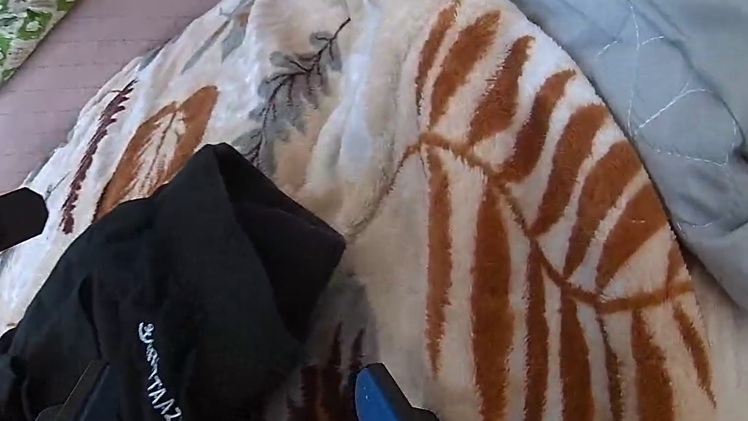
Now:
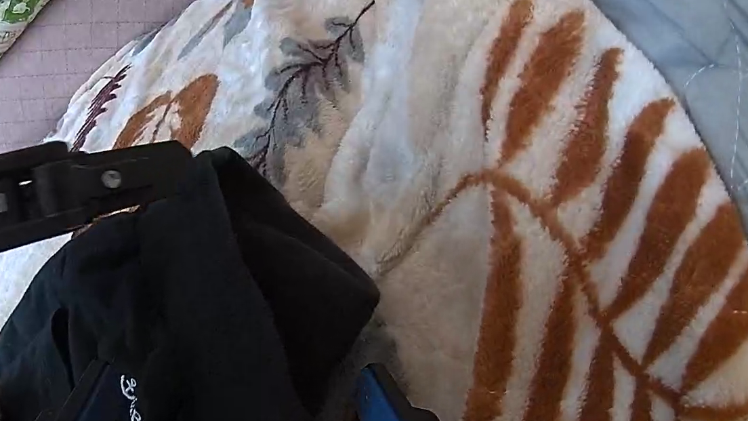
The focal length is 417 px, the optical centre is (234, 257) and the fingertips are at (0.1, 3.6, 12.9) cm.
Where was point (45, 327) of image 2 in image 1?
[71, 296]
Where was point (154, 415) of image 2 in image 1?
[168, 350]
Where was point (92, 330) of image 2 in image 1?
[114, 293]
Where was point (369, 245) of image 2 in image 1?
[342, 214]
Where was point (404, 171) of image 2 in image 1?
[366, 152]
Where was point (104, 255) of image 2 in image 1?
[125, 229]
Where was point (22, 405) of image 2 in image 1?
[49, 365]
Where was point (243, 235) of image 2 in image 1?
[242, 207]
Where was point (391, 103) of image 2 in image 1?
[355, 98]
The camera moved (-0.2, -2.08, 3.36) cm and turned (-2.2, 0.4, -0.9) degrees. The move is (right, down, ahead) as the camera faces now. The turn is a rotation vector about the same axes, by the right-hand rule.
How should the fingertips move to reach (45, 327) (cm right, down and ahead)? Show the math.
Same point in image 1: (71, 296)
Lens distortion: too large to triangulate
Depth by eye ≈ 17.3 cm
Right of the camera ≈ -8.6 cm
Down from the camera ≈ 3.2 cm
Offset = (right, down, depth) − fingertips = (-8.6, 3.2, 17.3) − (0.1, 3.6, 12.9) = (-8.7, -0.4, 4.4) cm
Between the fingers? no
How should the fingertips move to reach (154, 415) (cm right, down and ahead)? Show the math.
Same point in image 1: (168, 350)
Lens distortion: too large to triangulate
Depth by eye ≈ 12.1 cm
Right of the camera ≈ -2.5 cm
Down from the camera ≈ 4.9 cm
Offset = (right, down, depth) − fingertips = (-2.5, 4.9, 12.1) − (0.1, 3.6, 12.9) = (-2.6, 1.3, -0.8) cm
Between the fingers? maybe
